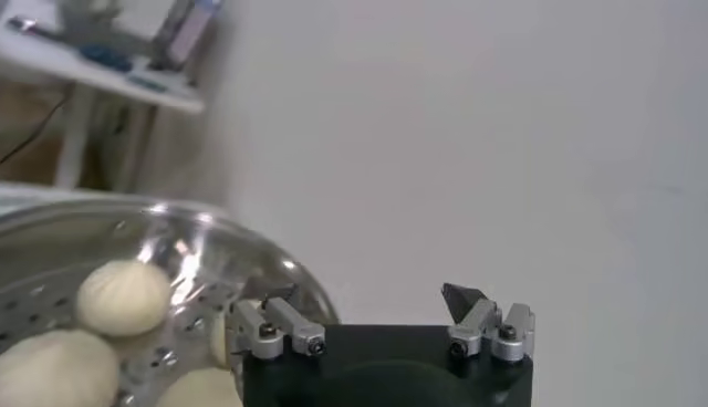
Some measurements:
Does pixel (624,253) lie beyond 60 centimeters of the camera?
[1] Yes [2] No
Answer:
[2]
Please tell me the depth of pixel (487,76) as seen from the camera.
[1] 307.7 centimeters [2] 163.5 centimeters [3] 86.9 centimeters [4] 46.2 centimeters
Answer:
[4]
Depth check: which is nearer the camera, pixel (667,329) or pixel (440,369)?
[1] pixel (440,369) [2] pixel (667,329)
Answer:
[1]
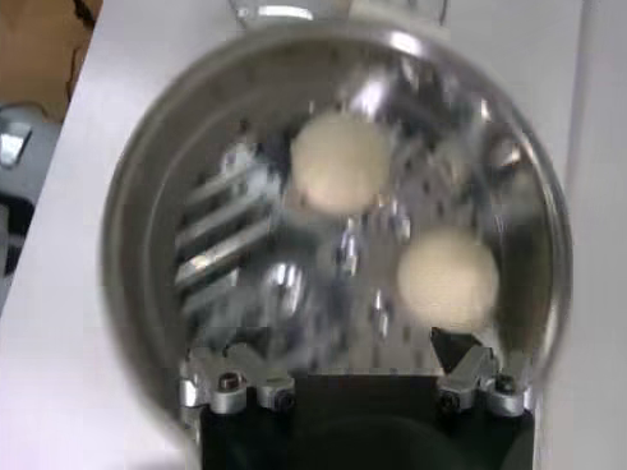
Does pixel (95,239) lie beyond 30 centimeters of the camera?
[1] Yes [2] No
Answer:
[1]
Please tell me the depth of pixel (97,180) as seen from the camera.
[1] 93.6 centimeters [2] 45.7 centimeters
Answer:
[2]
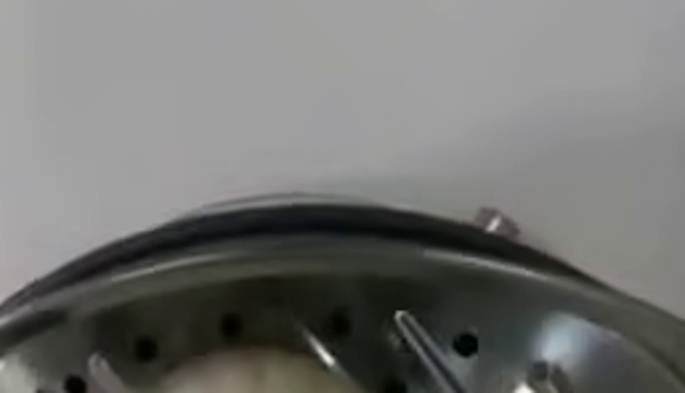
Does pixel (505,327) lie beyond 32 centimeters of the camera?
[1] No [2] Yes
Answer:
[1]
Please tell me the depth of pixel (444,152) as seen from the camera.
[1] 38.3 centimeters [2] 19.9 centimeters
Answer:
[1]
